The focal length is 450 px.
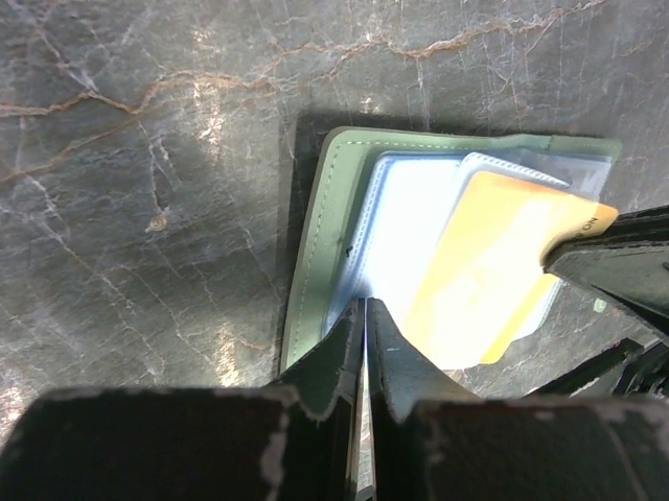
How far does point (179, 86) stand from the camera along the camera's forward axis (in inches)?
3.83

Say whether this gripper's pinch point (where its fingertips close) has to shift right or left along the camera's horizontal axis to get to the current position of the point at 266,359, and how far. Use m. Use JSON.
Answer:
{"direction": "left", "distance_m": 0.032}

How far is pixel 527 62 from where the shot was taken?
5.77 inches

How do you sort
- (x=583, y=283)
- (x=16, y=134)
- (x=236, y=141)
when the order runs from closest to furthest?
(x=16, y=134) → (x=236, y=141) → (x=583, y=283)

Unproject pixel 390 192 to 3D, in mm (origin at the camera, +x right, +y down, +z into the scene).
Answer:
(16, -17, 129)

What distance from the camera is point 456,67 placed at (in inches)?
5.22

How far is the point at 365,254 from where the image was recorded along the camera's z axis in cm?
13.9

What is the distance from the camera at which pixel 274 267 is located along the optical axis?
0.432 ft

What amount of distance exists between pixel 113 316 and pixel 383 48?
0.095 meters

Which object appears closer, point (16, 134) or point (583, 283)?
point (16, 134)

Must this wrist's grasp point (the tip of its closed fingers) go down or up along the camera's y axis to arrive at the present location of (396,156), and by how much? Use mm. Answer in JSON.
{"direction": "up", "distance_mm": 45}

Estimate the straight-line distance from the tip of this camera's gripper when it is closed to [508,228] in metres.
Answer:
0.056

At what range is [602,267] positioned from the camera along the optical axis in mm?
145

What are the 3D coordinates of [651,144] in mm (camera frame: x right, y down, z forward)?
(164, -55, 220)

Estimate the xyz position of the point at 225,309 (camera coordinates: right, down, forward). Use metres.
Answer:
(-0.030, 0.017, 0.130)

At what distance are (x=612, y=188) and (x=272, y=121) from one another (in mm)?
189

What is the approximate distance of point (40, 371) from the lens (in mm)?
110

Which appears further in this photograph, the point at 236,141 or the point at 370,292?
the point at 370,292

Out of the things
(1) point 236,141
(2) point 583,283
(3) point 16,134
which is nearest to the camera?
(3) point 16,134

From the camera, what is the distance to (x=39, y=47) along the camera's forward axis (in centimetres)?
8.3

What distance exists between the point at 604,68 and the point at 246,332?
0.550 ft

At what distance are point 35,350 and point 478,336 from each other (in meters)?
0.149

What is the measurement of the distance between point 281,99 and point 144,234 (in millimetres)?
45

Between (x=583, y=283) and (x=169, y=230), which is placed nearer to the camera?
(x=169, y=230)

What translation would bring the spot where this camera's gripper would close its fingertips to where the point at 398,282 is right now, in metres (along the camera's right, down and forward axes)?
(0.012, -0.008, 0.001)

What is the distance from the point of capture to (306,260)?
0.135 meters

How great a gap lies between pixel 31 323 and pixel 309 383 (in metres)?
0.067
